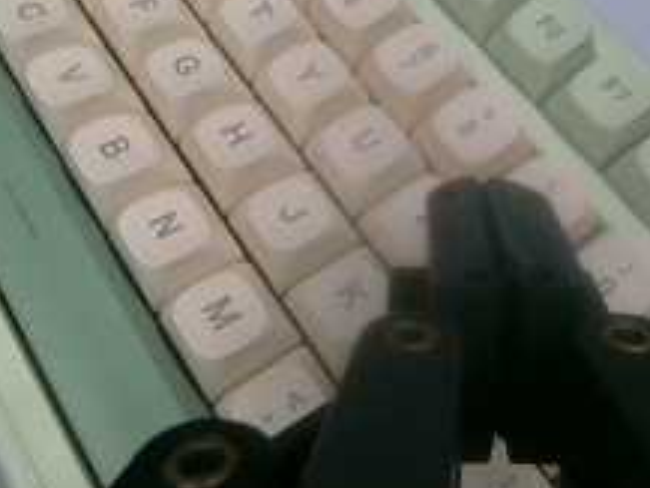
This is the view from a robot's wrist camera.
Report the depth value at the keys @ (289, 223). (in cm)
12 cm from the camera.
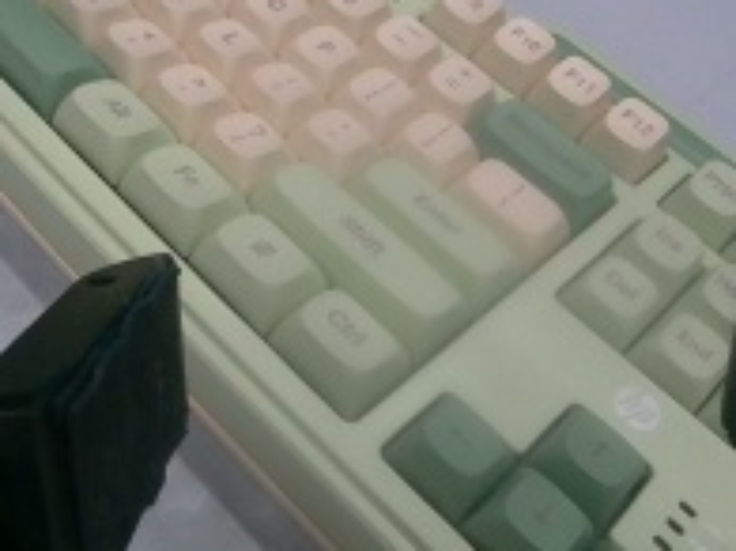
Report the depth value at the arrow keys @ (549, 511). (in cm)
14 cm from the camera.
